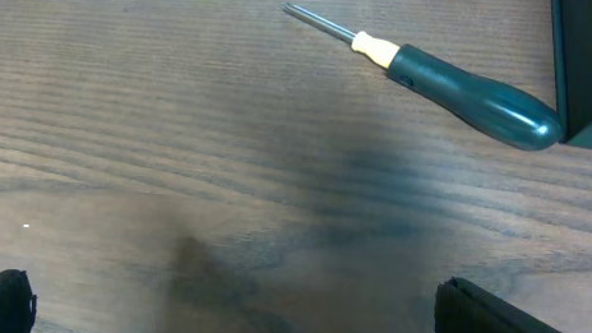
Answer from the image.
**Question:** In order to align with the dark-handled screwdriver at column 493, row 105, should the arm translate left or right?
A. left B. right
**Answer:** B.

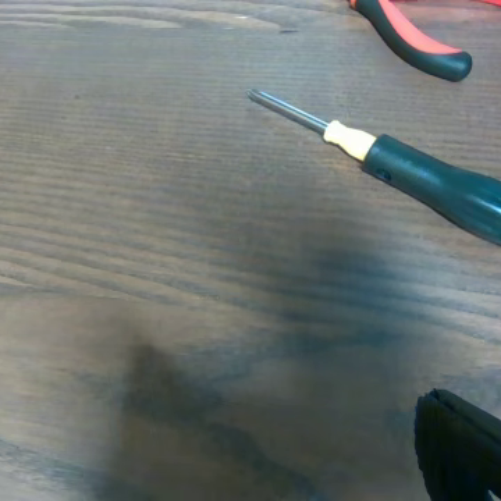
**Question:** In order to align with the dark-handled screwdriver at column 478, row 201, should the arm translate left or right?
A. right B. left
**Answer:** A.

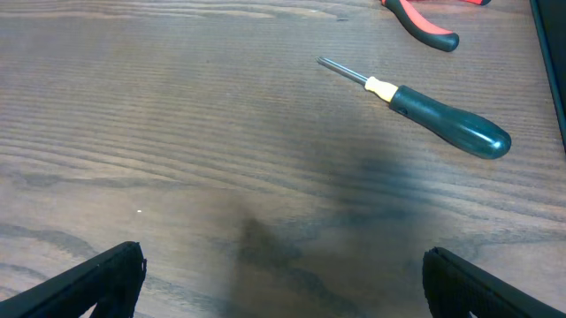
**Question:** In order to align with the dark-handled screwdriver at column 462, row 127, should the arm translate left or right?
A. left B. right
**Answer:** B.

